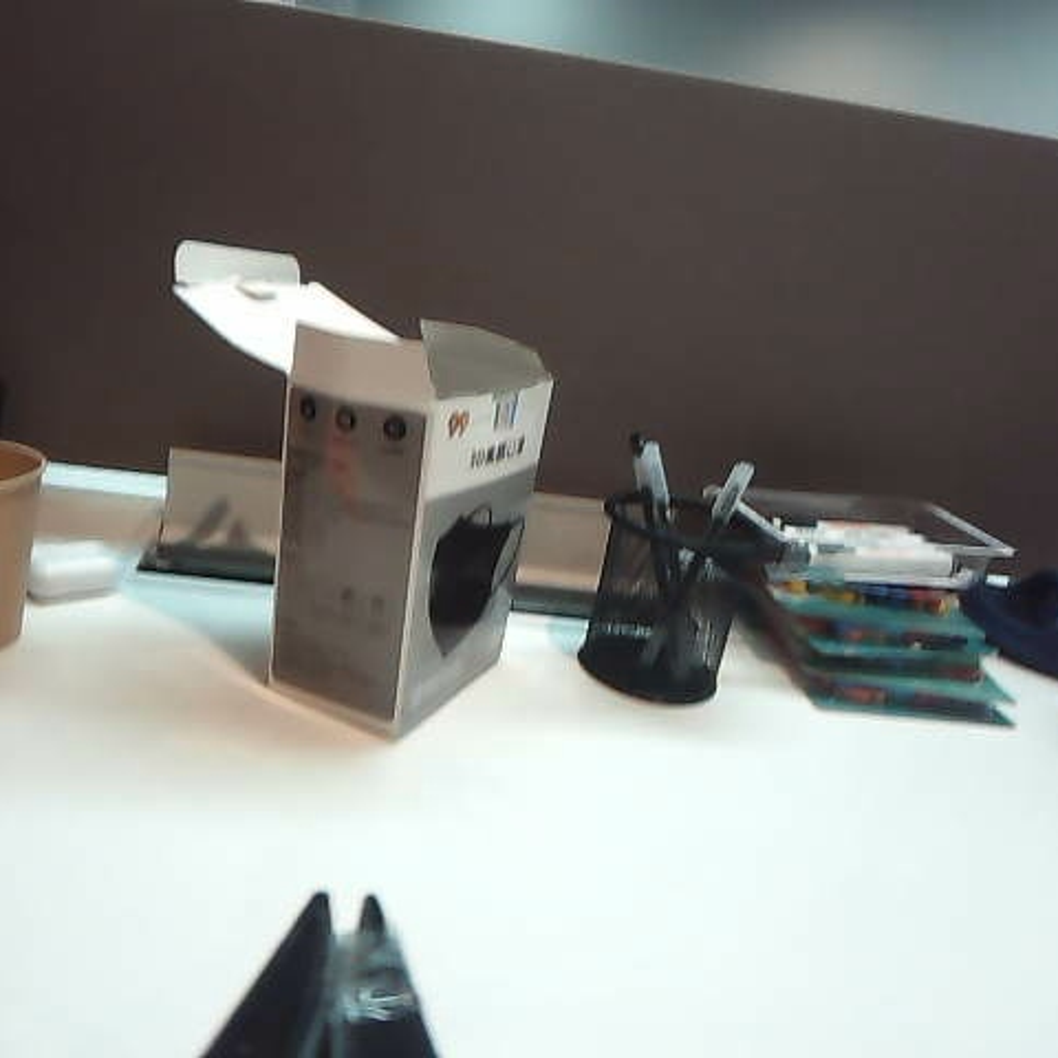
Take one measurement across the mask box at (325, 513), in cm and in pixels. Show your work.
Actual span ≈ 21.5 cm
Opposite edges: (288, 696), (365, 318)
Apparent span = √((365 − 288)² + (696 − 318)²) = 386 px
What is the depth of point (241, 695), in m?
0.514
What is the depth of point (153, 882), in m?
0.378
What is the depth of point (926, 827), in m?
0.490
